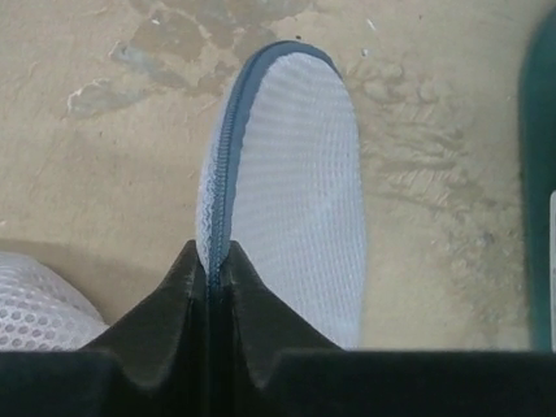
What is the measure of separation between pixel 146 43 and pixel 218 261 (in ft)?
0.441

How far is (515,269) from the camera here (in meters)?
0.304

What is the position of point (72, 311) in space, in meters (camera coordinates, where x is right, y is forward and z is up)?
(-0.068, 0.180, -0.034)

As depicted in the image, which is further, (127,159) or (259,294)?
(127,159)

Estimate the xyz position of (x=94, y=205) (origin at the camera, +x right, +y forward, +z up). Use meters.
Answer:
(-0.076, 0.226, 0.001)

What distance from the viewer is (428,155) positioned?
277mm

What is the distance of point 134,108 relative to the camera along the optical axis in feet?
0.744

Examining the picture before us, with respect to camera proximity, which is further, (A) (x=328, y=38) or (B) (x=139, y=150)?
(A) (x=328, y=38)

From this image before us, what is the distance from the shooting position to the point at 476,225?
11.50 inches

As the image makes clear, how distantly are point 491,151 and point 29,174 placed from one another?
0.713ft

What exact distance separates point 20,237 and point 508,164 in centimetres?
23.3

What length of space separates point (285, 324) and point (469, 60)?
227 millimetres

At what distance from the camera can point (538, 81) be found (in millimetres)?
284

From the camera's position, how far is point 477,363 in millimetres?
36

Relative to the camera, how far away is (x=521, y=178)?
11.73 inches

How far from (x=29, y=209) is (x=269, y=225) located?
115mm

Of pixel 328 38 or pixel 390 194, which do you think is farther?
pixel 390 194

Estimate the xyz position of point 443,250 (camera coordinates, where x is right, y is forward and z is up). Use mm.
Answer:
(80, 288, -20)

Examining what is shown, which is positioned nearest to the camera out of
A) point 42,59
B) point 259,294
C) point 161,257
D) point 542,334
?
point 259,294

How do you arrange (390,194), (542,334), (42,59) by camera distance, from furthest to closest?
(542,334)
(390,194)
(42,59)

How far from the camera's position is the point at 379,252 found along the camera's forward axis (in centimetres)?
27.5

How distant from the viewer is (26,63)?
0.689 feet

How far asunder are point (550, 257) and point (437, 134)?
0.080 metres
